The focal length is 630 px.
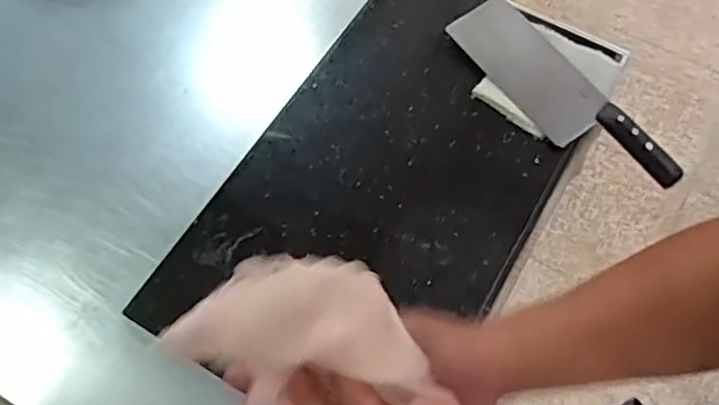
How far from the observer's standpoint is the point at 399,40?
76.7 centimetres

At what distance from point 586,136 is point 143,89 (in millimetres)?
542

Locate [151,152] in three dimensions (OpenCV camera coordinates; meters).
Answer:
(-0.242, -0.058, 0.754)

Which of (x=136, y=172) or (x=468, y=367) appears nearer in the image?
(x=468, y=367)

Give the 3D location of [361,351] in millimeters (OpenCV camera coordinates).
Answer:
(2, 79, 334)

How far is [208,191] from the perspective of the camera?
2.338ft

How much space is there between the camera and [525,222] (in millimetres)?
654

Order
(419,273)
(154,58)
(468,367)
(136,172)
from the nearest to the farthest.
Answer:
(468,367) → (419,273) → (136,172) → (154,58)

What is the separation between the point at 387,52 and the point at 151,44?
314 millimetres

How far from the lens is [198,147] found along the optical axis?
753mm

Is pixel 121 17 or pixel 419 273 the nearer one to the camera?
pixel 419 273

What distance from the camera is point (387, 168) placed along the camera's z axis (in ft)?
2.26

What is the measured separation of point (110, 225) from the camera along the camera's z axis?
70.4 centimetres

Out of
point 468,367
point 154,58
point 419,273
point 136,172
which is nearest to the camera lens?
point 468,367

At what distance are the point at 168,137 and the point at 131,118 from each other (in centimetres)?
5.9

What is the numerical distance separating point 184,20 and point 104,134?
0.626 feet

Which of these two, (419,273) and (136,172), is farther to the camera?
(136,172)

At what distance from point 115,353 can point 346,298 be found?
396 mm

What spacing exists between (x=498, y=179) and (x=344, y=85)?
21.3 cm

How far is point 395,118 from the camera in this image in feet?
2.36

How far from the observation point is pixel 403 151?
69.9cm

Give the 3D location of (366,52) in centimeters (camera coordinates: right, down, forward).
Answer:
(1.0, -18.3, 76.4)

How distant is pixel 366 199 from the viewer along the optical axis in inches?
26.50
